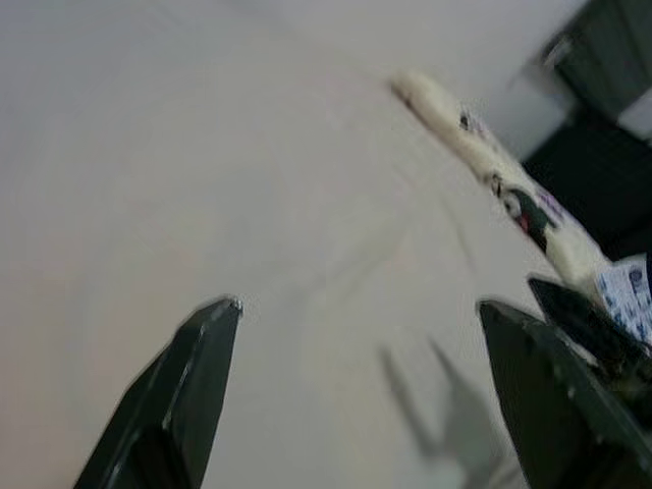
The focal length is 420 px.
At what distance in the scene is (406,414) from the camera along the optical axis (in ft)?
0.944

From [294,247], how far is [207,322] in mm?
257

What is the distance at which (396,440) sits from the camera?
0.864 ft

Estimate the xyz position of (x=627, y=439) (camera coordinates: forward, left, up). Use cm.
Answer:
(6.2, -4.5, -2.9)

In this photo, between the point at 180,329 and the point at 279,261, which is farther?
the point at 279,261

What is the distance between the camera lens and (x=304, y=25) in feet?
2.786

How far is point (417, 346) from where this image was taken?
0.348 meters

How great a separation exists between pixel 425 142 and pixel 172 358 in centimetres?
84.3

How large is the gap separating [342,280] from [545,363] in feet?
0.899

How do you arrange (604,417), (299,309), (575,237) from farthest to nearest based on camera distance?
1. (575,237)
2. (299,309)
3. (604,417)

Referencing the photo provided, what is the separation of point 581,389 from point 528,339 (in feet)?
0.049

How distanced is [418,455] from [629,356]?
14.2 cm

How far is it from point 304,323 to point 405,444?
102 mm

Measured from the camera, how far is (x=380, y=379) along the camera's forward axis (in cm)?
29.4

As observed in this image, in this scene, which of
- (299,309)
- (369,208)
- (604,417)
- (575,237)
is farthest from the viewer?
(575,237)

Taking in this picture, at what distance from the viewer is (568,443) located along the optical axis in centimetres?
7.1

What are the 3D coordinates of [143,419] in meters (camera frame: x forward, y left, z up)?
(0.066, 0.029, -0.028)

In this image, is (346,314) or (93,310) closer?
(93,310)

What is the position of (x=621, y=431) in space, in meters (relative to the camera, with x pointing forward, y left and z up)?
(0.063, -0.045, -0.029)

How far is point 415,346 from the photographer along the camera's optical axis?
13.61 inches

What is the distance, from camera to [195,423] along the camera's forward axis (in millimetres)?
77

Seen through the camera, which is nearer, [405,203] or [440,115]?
[405,203]

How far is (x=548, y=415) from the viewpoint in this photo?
0.077 m
